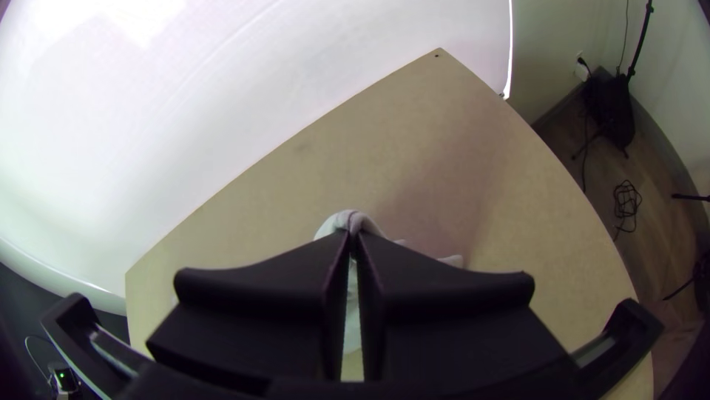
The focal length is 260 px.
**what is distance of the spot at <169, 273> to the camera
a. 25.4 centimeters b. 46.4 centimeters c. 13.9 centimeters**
b. 46.4 centimeters

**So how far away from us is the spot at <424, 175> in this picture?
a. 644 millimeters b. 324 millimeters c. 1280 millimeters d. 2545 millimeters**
b. 324 millimeters

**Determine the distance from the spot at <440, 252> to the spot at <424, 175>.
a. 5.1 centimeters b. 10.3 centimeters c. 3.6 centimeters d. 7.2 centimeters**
b. 10.3 centimeters

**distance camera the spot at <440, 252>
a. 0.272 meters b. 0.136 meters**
a. 0.272 meters

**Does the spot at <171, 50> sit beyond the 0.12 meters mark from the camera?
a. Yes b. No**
a. Yes

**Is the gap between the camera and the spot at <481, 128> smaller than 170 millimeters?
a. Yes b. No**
b. No

